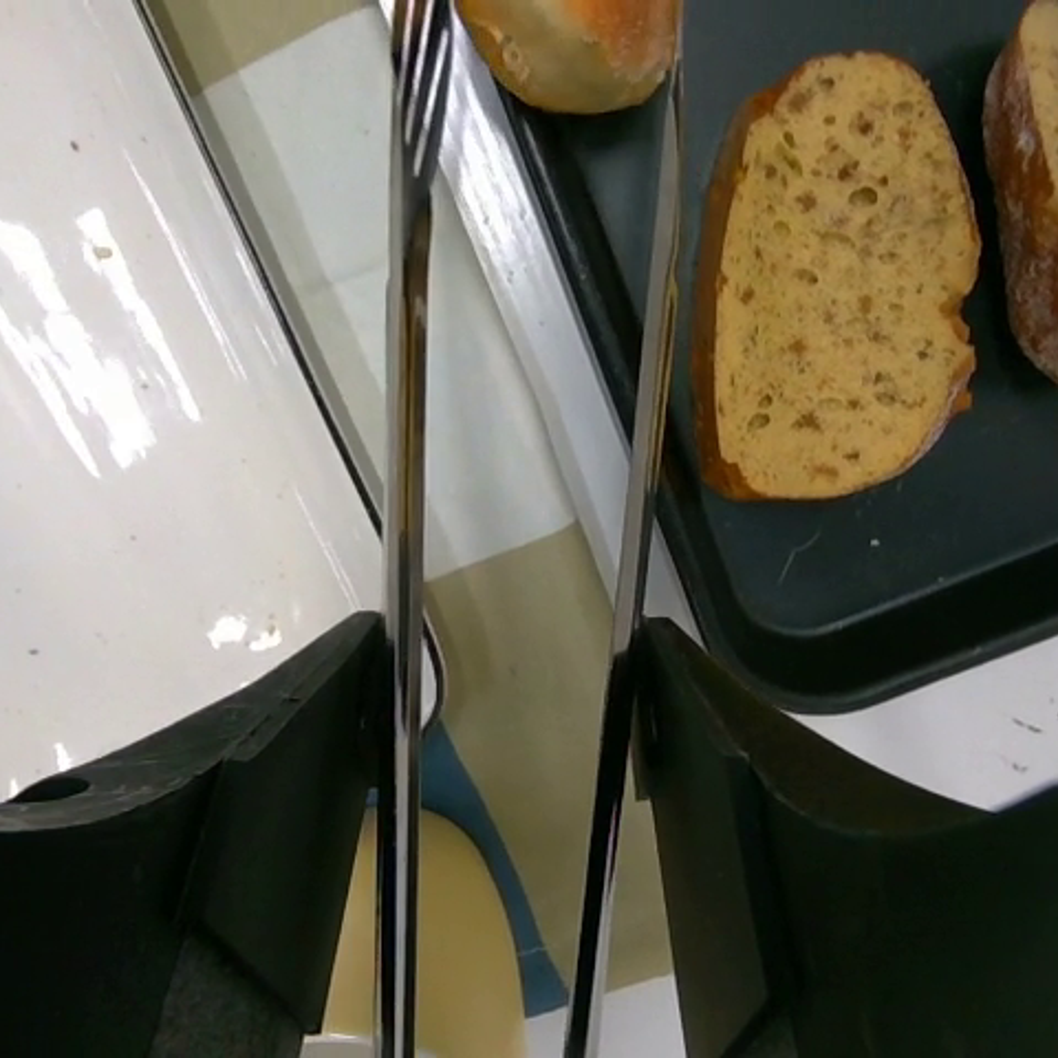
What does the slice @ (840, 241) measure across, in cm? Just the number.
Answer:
6.8
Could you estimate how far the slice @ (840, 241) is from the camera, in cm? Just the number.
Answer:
21.5
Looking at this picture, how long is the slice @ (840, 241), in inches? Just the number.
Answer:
4.2
